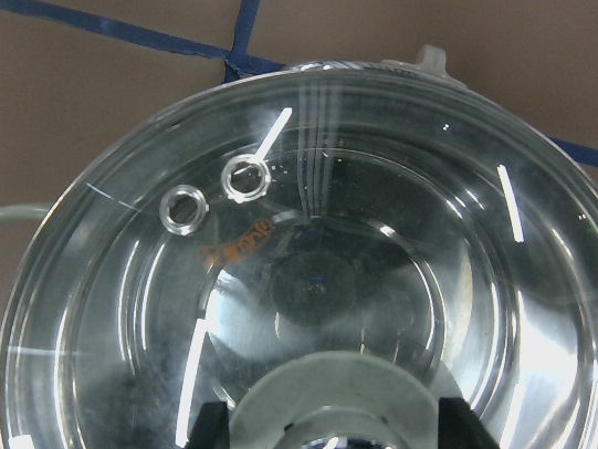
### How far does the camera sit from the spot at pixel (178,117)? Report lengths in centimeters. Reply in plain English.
Around 17.2 centimetres.

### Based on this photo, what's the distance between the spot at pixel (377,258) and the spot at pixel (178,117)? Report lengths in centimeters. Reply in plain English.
Best guess: 13.0 centimetres.

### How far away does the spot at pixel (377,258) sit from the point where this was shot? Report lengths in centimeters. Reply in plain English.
I'd say 26.0 centimetres.

